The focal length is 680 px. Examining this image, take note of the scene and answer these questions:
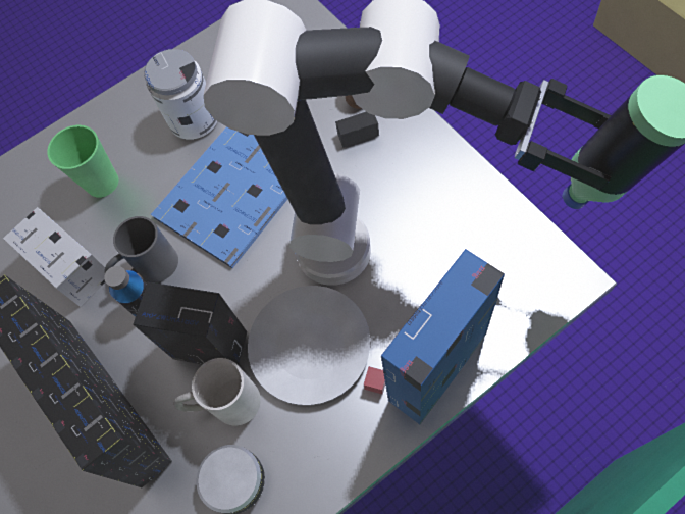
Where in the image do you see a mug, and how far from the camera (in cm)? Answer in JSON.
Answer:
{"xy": [220, 391], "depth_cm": 96.1}

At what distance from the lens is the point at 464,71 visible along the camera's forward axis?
0.709 m

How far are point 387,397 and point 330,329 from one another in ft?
0.438

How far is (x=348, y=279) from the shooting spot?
100.4 centimetres

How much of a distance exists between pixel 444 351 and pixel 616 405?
0.968m

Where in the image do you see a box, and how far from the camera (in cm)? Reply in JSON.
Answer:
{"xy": [357, 129], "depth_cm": 108.4}

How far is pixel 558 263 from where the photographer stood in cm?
99.4

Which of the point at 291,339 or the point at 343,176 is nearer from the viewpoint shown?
the point at 343,176

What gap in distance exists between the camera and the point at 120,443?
775mm

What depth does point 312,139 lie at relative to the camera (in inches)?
29.41

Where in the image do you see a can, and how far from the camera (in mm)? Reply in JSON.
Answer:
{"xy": [230, 479], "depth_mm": 878}

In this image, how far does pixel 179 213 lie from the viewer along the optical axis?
1078 millimetres

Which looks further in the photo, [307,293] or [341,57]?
[307,293]

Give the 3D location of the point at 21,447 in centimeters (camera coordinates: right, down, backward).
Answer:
(-45.0, 26.7, -96.0)

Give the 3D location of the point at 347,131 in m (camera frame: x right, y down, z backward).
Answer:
(0.007, -0.201, -1.084)

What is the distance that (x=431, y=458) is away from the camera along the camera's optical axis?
1513 mm

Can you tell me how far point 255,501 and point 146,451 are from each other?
15.7 centimetres

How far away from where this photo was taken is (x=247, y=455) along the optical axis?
2.917ft

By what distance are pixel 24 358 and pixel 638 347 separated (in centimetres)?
131.0

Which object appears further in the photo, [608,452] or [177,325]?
[608,452]
